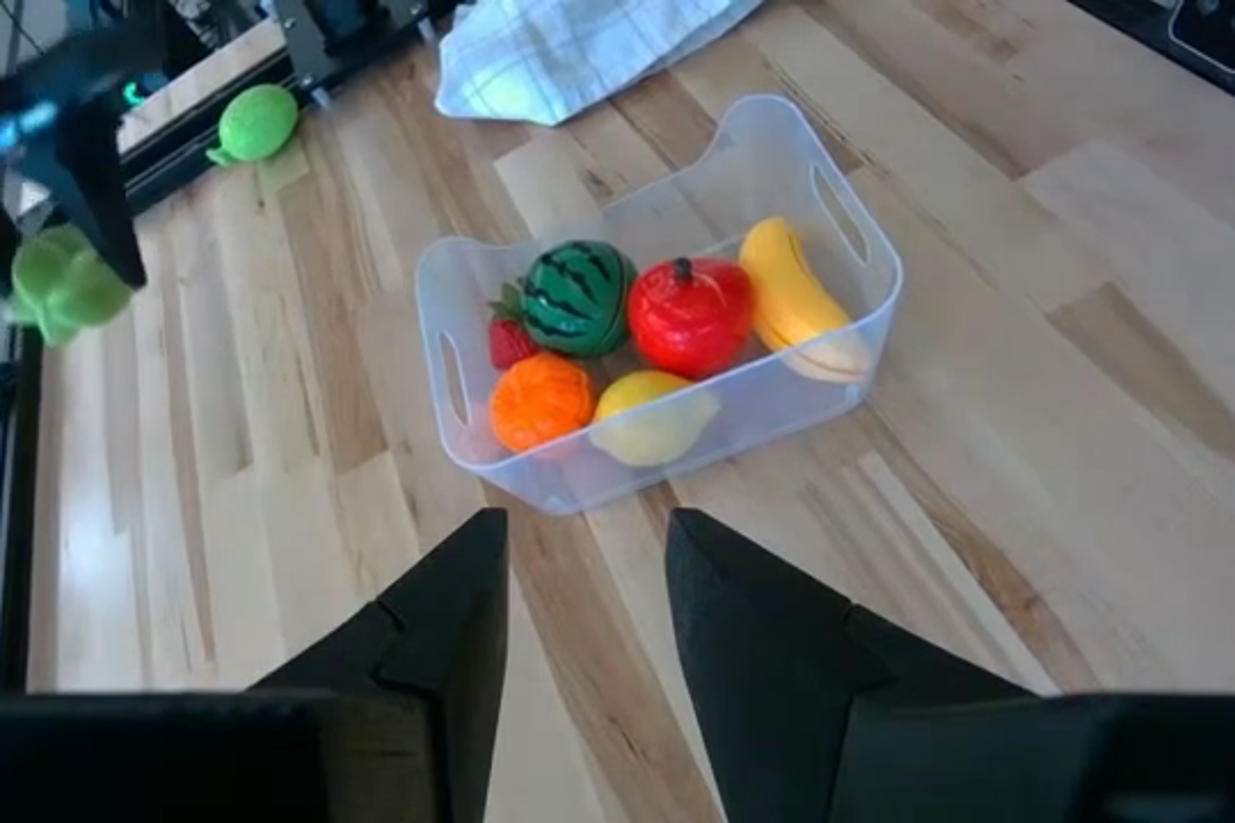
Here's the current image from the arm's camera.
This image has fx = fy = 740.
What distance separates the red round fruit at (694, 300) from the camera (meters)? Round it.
0.33 meters
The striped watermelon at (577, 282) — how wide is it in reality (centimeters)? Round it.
5 centimeters
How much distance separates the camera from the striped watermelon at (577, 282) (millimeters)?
345 millimeters
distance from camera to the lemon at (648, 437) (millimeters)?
303 millimeters
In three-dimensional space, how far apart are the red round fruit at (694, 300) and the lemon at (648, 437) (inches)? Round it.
3 inches
